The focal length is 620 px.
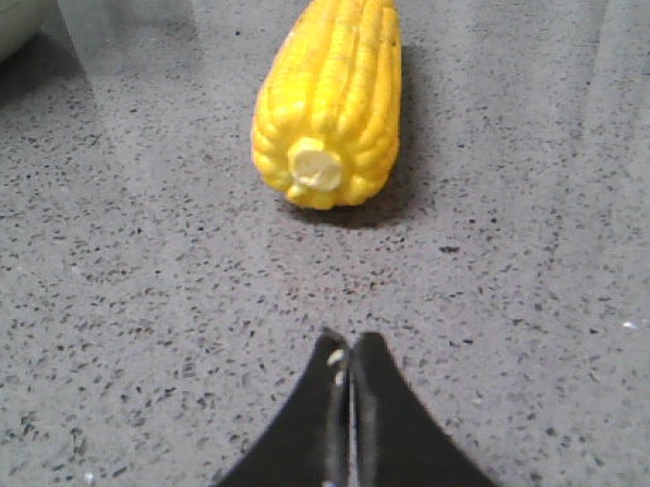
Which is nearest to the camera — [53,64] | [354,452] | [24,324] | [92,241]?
[354,452]

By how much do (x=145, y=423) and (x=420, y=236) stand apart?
0.339 feet

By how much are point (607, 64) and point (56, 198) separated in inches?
10.38

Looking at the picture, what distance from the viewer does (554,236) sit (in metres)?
0.206

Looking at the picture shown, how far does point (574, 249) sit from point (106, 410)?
5.85 inches

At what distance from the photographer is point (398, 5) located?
0.384 m

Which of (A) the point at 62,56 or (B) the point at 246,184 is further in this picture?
(A) the point at 62,56

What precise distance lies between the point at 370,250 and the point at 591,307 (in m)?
0.070

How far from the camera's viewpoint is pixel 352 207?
22.4 cm

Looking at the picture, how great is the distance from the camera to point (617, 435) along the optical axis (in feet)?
0.494

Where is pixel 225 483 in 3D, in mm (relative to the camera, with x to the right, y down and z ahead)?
(-11, 27, 73)

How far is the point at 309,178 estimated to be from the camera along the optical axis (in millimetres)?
201

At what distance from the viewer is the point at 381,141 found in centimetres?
19.9

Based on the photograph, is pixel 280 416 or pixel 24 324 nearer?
pixel 280 416

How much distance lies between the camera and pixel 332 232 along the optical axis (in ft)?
0.701

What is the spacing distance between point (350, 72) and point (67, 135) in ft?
0.457

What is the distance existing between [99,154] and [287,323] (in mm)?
129

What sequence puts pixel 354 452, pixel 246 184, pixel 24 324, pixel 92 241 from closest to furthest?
pixel 354 452, pixel 24 324, pixel 92 241, pixel 246 184

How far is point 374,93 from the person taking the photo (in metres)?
0.206

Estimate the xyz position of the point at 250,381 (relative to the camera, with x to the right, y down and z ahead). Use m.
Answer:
(-0.020, 0.037, 0.169)

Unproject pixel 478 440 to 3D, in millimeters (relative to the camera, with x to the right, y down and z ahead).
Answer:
(37, 48, 152)

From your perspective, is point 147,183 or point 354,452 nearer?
point 354,452

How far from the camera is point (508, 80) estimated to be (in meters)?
0.296
